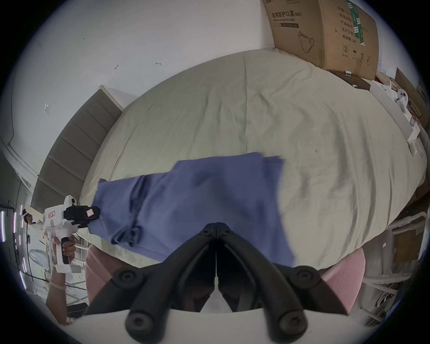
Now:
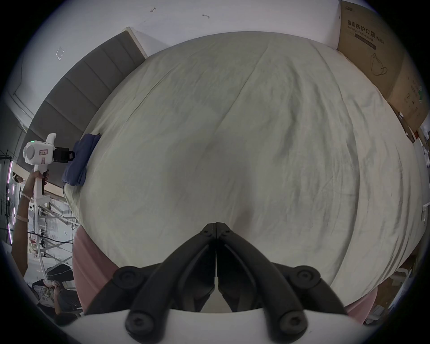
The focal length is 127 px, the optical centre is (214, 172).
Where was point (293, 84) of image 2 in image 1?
[203, 112]
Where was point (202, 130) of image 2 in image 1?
[150, 163]
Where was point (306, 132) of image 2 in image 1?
[201, 144]
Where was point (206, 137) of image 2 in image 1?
[151, 166]
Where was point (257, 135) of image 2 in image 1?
[173, 157]
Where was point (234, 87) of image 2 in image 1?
[167, 130]
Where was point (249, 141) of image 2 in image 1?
[169, 162]
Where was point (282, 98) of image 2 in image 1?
[192, 127]
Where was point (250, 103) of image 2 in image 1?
[173, 139]
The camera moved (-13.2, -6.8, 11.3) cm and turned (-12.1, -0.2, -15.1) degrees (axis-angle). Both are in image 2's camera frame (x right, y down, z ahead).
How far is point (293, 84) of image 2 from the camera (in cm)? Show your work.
Same point in image 1: (203, 112)
Lens distortion: too large to triangulate
Depth ≈ 18.1 cm
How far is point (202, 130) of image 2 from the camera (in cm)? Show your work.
Same point in image 1: (150, 163)
Lens distortion: too large to triangulate
Depth ≈ 18.4 cm
